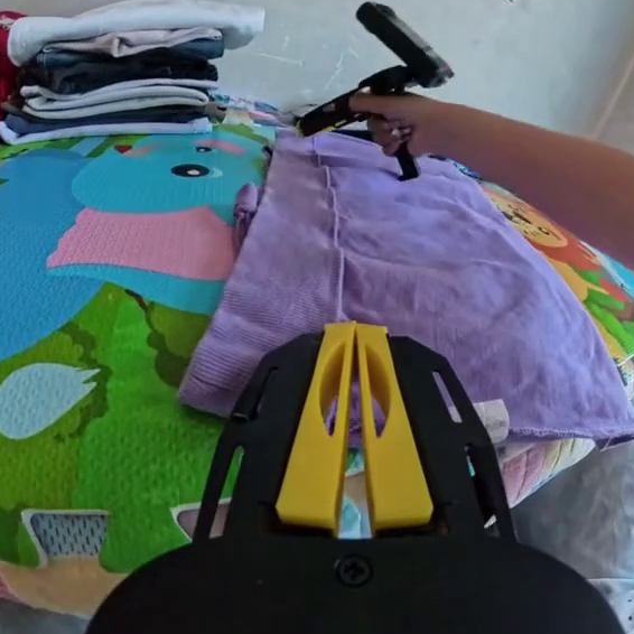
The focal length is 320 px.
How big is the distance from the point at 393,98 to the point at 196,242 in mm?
281

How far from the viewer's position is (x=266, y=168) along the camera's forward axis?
46.8 centimetres

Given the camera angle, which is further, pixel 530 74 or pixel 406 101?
pixel 530 74

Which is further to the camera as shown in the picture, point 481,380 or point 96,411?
point 481,380

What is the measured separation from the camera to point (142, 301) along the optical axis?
22.0 centimetres

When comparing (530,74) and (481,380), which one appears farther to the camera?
(530,74)

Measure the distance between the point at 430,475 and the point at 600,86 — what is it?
7.414 feet

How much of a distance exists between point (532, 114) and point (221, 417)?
180.0 cm

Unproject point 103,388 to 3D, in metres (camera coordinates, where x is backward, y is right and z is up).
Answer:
(-0.169, -0.132, -0.042)

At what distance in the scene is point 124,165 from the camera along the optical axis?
0.39 meters

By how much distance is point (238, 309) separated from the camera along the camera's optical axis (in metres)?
0.21

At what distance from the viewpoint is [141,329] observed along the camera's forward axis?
20.4 cm

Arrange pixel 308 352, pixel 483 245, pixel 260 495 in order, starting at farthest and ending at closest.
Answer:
pixel 483 245 > pixel 308 352 > pixel 260 495

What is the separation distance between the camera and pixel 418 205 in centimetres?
41.1

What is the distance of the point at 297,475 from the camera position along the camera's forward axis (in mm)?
69

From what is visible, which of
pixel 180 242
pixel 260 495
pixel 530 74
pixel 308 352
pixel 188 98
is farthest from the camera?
pixel 530 74

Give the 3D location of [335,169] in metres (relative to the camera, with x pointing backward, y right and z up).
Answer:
(-0.431, 0.022, 0.214)

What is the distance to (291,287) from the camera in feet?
0.75

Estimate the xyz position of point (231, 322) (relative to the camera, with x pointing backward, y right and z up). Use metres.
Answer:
(-0.199, -0.055, -0.003)

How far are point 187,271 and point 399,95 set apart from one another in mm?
312

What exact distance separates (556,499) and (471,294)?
432 mm

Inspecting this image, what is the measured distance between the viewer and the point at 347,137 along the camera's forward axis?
57.8 centimetres

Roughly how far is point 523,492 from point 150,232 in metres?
0.44
